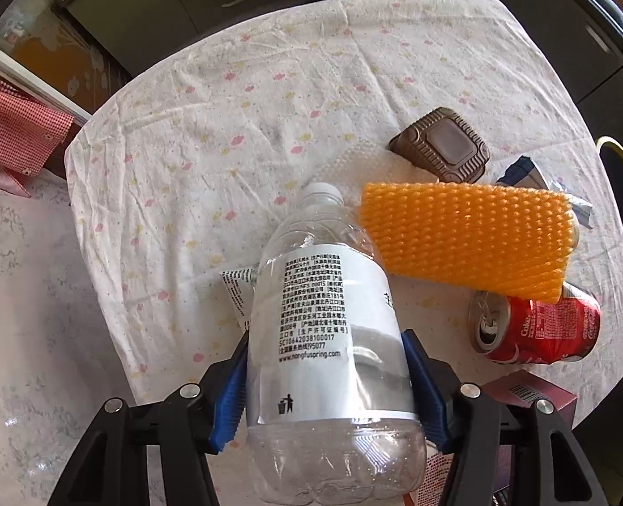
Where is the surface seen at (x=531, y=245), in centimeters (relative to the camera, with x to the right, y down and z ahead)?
(12.4, -0.7, 12.1)

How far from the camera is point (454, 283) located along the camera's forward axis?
0.501ft

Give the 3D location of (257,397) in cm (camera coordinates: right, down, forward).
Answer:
(-1.7, 4.5, 7.7)

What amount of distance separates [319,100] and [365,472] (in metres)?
0.251

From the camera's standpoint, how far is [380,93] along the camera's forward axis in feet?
0.693

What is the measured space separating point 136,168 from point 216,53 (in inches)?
5.39

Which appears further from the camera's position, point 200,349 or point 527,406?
point 200,349

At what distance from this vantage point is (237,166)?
21.5cm

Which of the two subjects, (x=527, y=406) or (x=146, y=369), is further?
(x=146, y=369)

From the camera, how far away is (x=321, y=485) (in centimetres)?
6.3

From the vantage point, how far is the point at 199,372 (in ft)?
0.655

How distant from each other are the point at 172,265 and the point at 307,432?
190 millimetres

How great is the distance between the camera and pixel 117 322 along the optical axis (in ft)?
0.685

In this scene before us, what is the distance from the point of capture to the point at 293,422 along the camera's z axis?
0.214 ft

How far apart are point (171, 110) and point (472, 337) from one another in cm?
33.5

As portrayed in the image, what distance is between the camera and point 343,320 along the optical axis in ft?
0.282

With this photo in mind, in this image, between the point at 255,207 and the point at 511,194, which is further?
the point at 255,207
